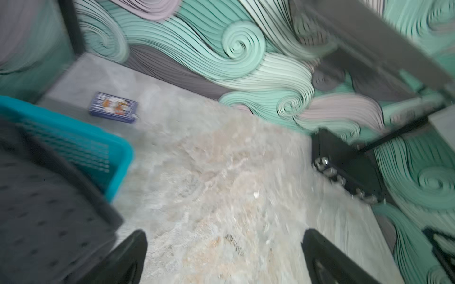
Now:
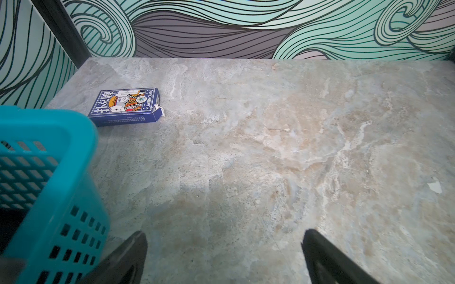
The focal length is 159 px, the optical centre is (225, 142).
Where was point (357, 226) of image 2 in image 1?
[214, 201]
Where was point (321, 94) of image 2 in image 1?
[233, 135]
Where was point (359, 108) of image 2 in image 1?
[248, 149]
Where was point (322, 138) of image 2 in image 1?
[220, 160]
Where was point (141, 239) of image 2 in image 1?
on the gripper
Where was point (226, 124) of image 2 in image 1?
[173, 138]
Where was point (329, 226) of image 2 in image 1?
[202, 198]
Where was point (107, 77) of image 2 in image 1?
[101, 77]
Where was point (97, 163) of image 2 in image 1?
hidden
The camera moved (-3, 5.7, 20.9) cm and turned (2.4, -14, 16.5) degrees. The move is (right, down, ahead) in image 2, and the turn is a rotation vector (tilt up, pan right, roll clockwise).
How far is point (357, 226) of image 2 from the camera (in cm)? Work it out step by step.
Match in image 1: (214, 201)
Lens distortion: small, but non-square pixels can throw off triangulation
Depth by eye ≈ 16.6 cm
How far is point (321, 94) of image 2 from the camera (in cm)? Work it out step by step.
Match in image 1: (233, 135)
Lens distortion: small
With the camera's turn undone = (233, 135) rotated by (-2.4, 14, -16.5) degrees = (271, 134)
Disparity in x = 271 − 321 = -50 px
Pixels from centre = 271 − 225 = 46 px
Depth = (focal length × move right − pixels from centre × move ahead) ÷ disparity = (159 × (-3) − 46 × 20.9) ÷ (-50) = (-477 − 961.4) ÷ (-50) = -1438.4 ÷ (-50) = 28.8 cm
